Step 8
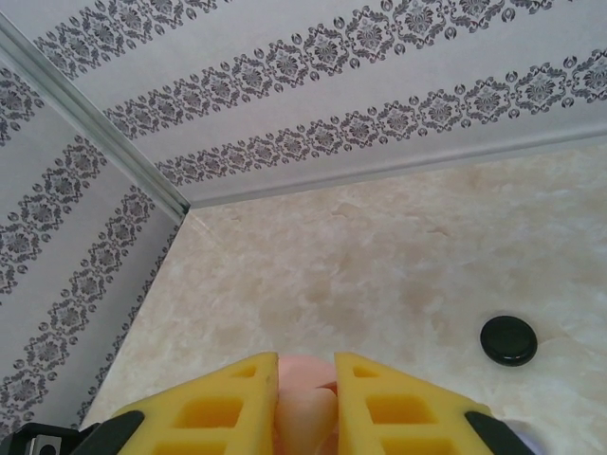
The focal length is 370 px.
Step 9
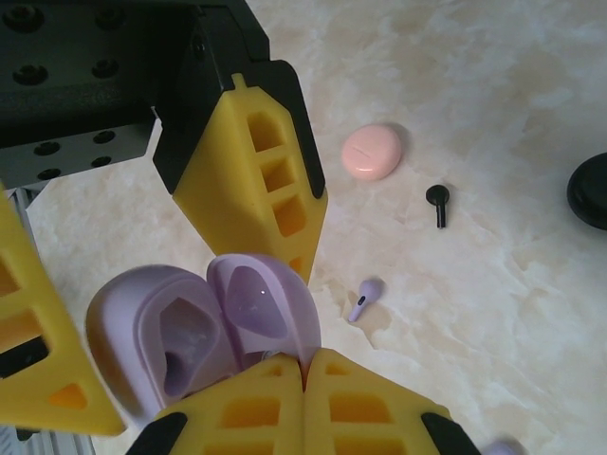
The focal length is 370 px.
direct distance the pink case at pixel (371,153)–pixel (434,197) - 6.1 cm.
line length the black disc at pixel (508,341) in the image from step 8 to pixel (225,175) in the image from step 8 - 56.3 cm.
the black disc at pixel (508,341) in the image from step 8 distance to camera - 35.5 cm.
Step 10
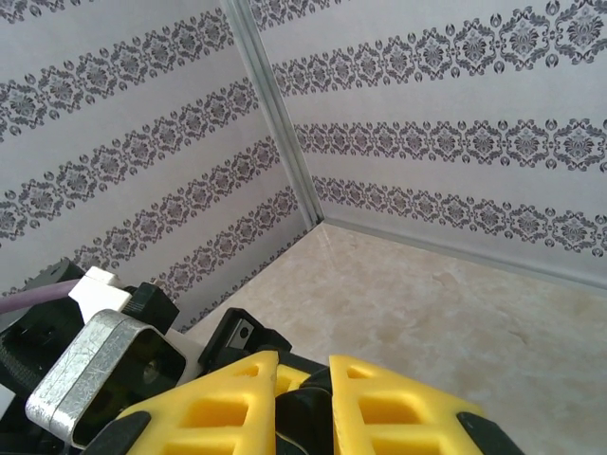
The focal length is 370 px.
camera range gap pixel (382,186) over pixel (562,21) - 35.1 cm.
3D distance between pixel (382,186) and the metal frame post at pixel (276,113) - 29.3 cm.
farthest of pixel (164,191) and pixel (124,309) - Pixel (164,191).
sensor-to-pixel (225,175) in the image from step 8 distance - 73.8 cm.
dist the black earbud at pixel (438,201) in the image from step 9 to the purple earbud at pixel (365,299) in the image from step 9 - 8.7 cm.
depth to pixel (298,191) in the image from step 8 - 67.8 cm.
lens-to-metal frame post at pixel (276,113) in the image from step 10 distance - 84.1 cm.
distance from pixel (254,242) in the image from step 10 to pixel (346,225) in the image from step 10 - 22.3 cm.
